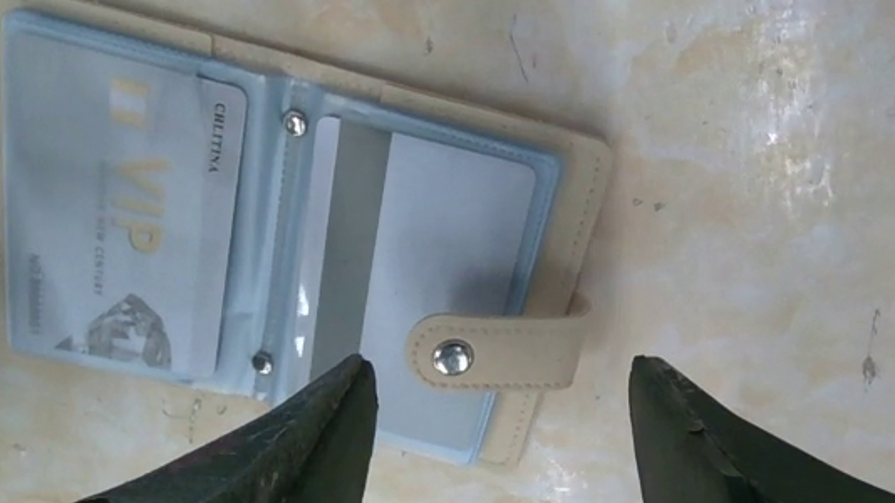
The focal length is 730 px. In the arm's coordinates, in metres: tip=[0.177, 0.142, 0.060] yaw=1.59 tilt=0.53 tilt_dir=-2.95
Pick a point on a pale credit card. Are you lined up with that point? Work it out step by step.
Pale credit card: pixel (123, 136)
Where the gripper would land: (524, 294)
Error right in the image: about -0.099 m
Error up in the image: about 0.039 m
Image right, in the arm's axes = (cos(yaw), sin(yaw)) = (cos(1.59), sin(1.59)) = (-0.019, 1.000)
Image up, in the arm's axes = (-sin(yaw), cos(yaw)) = (-1.000, -0.019)
Move = error right * image right + error up * image up = -0.099 * (-0.019, 1.000) + 0.039 * (-1.000, -0.019) = (-0.037, -0.100) m
Goal = tip + move = (0.177, 0.142) + (-0.037, -0.100) = (0.140, 0.042) m
Length of the move = sqrt((-0.037)^2 + (-0.100)^2) = 0.107 m
Lined up (within 0.02 m)? 0.107 >= 0.02, so no
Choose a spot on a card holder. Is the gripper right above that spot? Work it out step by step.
Card holder: pixel (265, 213)
Where the gripper would land: (524, 294)
Error right in the image: about -0.066 m
Error up in the image: about 0.019 m
Image right, in the arm's axes = (cos(yaw), sin(yaw)) = (cos(1.59), sin(1.59)) = (-0.019, 1.000)
Image up, in the arm's axes = (-sin(yaw), cos(yaw)) = (-1.000, -0.019)
Move = error right * image right + error up * image up = -0.066 * (-0.019, 1.000) + 0.019 * (-1.000, -0.019) = (-0.018, -0.066) m
Goal = tip + move = (0.177, 0.142) + (-0.018, -0.066) = (0.159, 0.076) m
Length of the move = sqrt((-0.018)^2 + (-0.066)^2) = 0.068 m
Lined up (within 0.02 m)? 0.068 >= 0.02, so no
